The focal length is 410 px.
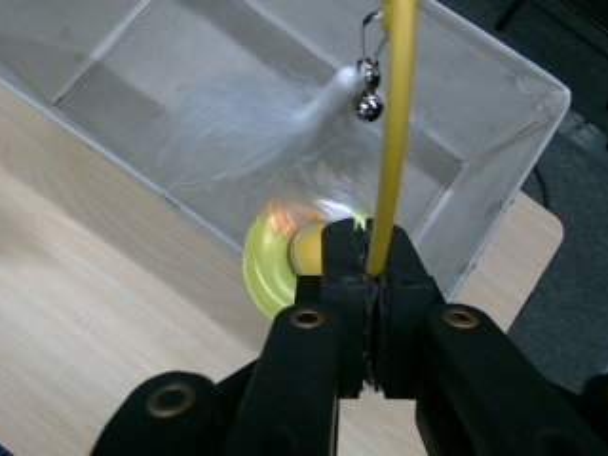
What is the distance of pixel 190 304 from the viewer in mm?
491

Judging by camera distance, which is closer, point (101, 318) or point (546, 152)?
point (101, 318)

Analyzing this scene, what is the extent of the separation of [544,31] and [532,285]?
1103 mm

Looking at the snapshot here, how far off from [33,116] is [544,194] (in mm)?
1226

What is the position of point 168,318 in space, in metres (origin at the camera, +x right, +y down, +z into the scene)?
(-0.157, 0.105, 0.488)

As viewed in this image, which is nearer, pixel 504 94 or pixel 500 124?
pixel 504 94

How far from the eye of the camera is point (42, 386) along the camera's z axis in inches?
18.64

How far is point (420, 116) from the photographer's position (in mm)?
511

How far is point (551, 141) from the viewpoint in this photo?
119.7 centimetres

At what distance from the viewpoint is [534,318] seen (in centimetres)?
112.8

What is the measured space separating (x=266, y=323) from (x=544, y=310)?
0.974 metres

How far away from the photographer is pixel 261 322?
49.0cm

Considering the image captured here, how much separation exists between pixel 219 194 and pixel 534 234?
402mm

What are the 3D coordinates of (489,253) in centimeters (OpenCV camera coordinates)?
(23.5, 3.3, 51.1)

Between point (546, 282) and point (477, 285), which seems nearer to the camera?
point (477, 285)

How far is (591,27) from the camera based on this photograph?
1242 millimetres

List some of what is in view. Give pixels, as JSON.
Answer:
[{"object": "wand", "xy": [388, 143]}]

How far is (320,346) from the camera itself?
2.64 inches
